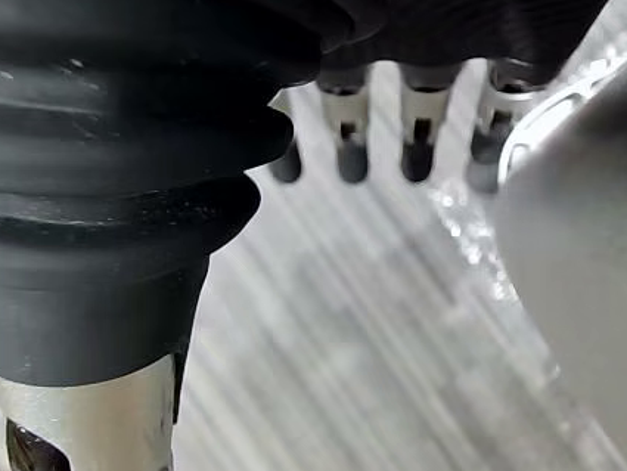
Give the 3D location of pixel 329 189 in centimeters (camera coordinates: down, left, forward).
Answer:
(-6.5, -2.4, 63.5)

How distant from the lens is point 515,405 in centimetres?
61.9

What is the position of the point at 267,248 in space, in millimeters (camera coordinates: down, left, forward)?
(19, 66, 674)

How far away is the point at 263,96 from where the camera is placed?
64 mm

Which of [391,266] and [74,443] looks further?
[391,266]

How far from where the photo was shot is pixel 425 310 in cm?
62.9

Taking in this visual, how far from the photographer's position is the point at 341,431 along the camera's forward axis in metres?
0.694

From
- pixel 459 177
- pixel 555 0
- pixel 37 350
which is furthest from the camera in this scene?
pixel 459 177

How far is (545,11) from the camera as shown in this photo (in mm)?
89

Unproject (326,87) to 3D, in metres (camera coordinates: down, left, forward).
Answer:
(-0.042, -0.004, 0.128)

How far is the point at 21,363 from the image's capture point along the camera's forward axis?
6.5cm

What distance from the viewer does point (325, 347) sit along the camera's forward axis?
67.7cm

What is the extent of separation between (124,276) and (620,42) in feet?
2.197

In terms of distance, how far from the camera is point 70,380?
0.218 ft

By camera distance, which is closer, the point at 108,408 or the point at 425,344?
the point at 108,408

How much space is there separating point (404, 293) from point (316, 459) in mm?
315

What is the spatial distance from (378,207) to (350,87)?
50.1 centimetres

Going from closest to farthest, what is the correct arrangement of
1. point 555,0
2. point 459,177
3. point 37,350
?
point 37,350, point 555,0, point 459,177

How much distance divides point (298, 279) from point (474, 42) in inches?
23.14

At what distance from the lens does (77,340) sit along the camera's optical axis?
6.4 cm

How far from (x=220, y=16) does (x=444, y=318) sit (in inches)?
24.51

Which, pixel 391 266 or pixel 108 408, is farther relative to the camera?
pixel 391 266
